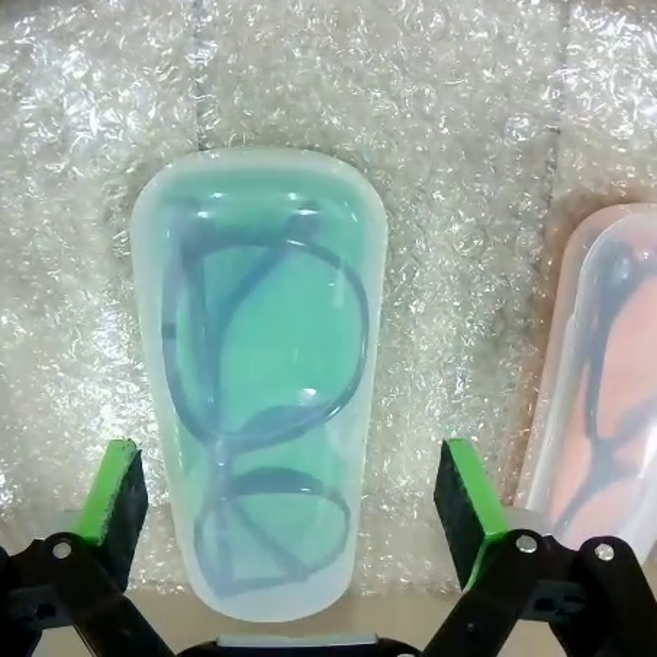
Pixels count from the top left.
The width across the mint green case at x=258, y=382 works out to 0.068 meters.
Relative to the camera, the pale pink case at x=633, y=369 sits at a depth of 0.133 meters.
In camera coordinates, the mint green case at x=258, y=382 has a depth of 0.132 meters.
